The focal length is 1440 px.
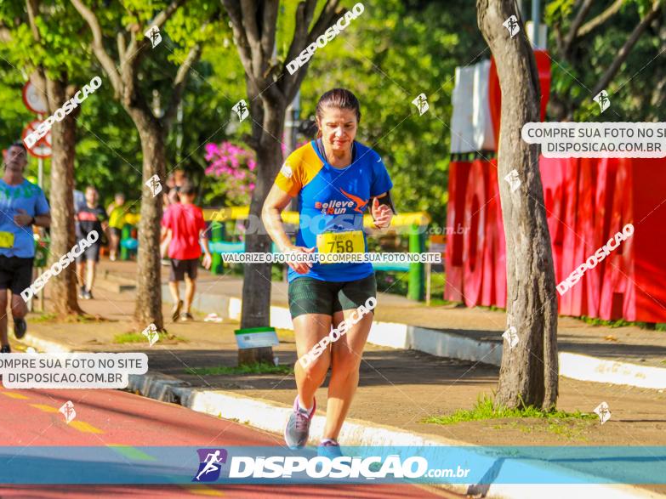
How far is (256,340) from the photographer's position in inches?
512

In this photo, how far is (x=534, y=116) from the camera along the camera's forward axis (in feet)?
33.1

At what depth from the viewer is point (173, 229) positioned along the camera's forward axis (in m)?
19.5

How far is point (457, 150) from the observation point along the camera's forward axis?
22281mm

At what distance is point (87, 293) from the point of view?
77.4 feet

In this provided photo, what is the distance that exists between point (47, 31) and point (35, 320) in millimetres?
3897

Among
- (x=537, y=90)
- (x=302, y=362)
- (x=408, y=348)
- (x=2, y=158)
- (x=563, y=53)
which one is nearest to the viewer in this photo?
(x=302, y=362)

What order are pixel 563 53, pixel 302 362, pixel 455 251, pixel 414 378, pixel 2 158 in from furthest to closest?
pixel 2 158 > pixel 563 53 > pixel 455 251 > pixel 414 378 > pixel 302 362

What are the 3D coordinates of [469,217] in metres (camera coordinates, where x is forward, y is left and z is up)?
(21.55, -2.05, 0.48)

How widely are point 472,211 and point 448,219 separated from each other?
31.0 inches

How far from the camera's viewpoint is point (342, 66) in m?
40.3

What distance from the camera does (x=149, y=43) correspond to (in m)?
17.7

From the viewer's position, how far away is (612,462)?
8109 mm

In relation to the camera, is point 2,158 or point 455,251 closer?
point 455,251

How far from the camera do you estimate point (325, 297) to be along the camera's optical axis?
8102 millimetres

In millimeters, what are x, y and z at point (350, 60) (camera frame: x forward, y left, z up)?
(40594, -505, 5334)

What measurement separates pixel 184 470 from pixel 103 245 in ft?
106

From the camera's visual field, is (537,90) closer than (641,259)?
Yes

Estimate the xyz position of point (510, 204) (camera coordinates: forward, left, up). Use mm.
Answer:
(10093, -1249, 317)

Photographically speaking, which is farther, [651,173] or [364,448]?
[651,173]

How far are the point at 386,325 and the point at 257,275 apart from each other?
4.25m

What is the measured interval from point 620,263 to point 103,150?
2531 cm

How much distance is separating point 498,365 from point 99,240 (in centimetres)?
1123
